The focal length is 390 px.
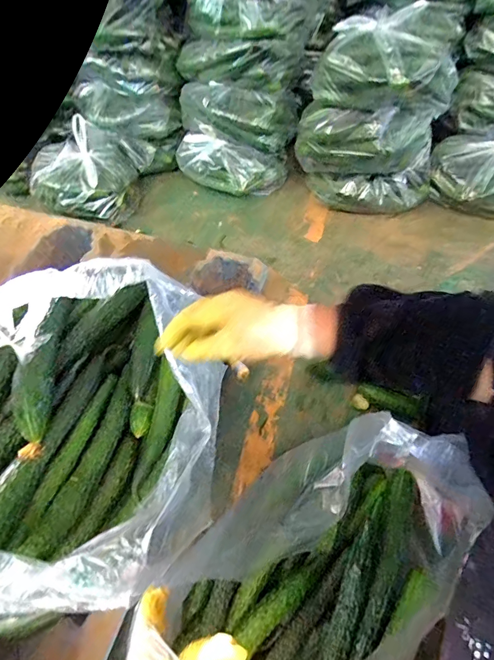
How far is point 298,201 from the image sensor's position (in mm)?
1240

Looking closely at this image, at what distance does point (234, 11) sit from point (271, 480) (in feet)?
3.709

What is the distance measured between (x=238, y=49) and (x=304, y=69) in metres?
0.237

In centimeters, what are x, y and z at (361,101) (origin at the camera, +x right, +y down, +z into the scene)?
(29.5, -58.7, 100.7)

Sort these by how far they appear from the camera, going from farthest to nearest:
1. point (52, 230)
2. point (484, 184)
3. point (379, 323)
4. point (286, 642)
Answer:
point (484, 184)
point (52, 230)
point (286, 642)
point (379, 323)

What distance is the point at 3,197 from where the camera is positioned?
1.289 metres

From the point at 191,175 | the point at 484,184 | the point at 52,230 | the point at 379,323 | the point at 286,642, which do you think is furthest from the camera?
the point at 191,175

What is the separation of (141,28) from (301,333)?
111.8cm

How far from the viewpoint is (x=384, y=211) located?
116.4 cm

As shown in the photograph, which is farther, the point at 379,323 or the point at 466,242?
the point at 466,242

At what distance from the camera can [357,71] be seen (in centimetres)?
93.4

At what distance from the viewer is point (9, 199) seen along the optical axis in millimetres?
1311

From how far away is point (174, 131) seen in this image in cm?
127.6

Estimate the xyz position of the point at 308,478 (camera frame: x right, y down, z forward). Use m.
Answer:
(0.088, 0.214, 0.564)

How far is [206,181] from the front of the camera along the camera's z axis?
4.171ft

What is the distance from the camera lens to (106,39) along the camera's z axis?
108.4cm

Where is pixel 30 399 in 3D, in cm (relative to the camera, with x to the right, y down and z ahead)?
(-26.5, 8.4, 48.0)

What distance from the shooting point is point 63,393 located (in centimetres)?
52.8

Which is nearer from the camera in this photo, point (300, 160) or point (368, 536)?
point (368, 536)

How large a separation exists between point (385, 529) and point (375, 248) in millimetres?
782

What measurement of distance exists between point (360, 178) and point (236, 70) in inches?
18.35

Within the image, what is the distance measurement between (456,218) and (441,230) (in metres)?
0.073

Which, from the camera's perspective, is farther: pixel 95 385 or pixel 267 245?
pixel 267 245
